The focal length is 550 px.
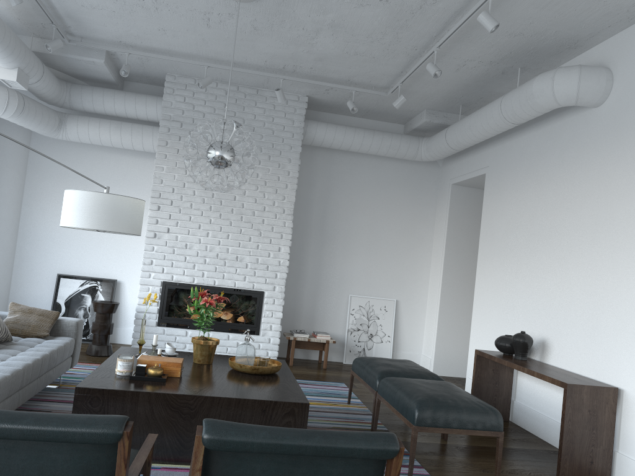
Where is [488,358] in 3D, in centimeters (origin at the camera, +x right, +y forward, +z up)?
(146, 471, -103)

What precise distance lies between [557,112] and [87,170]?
5263 mm

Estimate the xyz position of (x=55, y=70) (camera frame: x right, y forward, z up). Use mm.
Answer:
(-2969, 6232, 1901)

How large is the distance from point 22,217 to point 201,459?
5.92m

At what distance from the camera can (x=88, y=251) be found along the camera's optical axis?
263 inches

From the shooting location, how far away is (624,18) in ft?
13.0

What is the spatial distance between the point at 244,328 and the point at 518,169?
345 centimetres

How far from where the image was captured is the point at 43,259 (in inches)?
259

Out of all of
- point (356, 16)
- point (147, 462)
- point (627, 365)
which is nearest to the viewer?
point (147, 462)

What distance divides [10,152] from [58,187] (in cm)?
64

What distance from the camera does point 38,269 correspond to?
658 centimetres

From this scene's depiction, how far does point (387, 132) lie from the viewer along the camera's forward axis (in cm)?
692

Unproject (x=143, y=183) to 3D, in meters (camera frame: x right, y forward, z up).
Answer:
(-2.15, 6.81, 0.67)

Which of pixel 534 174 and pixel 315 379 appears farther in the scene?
pixel 315 379

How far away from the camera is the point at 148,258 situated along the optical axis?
6.22 meters

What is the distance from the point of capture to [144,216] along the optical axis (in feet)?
22.3

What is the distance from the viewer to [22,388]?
3.41 m

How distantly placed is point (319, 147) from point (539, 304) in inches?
140

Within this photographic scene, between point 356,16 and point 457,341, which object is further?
point 457,341

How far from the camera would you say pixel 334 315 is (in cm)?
716

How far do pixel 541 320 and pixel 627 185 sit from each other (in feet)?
4.61

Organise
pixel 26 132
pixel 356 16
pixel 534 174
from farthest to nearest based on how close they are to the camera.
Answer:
pixel 26 132, pixel 534 174, pixel 356 16
